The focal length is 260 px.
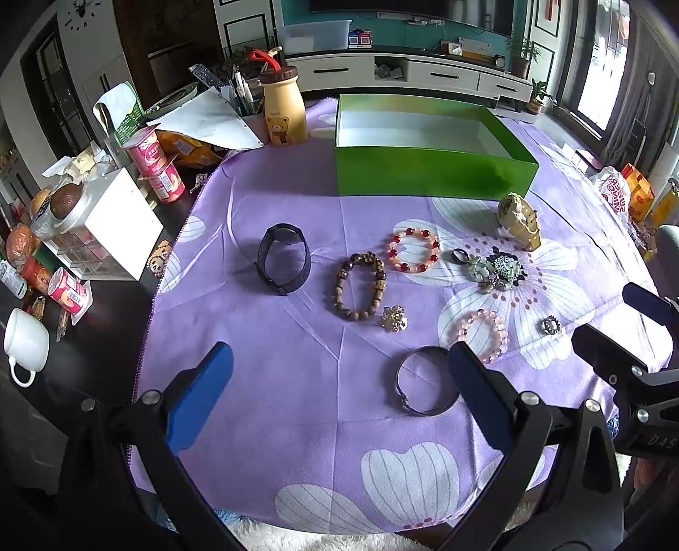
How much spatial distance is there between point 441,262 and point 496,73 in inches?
85.98

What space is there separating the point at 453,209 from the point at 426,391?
226mm

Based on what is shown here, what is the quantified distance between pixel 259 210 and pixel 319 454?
0.282 metres

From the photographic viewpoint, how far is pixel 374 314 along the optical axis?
233 mm

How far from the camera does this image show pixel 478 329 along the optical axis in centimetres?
21.7

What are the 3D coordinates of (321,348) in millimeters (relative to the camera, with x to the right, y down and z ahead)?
(-16, 69, 217)

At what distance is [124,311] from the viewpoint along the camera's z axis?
0.246 meters

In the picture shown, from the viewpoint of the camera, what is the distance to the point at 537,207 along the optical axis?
309 mm

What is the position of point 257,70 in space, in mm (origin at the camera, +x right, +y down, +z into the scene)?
(-587, -1421, 1396)

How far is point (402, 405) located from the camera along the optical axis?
0.185 m

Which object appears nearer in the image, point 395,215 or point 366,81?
point 395,215

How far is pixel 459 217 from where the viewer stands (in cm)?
29.8

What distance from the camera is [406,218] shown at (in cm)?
30.0

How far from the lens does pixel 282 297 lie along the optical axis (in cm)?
24.7

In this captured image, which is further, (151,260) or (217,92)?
(217,92)

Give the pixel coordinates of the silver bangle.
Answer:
(427, 381)

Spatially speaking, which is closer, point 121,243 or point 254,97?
point 121,243

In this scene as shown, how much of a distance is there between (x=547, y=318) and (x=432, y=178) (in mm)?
214
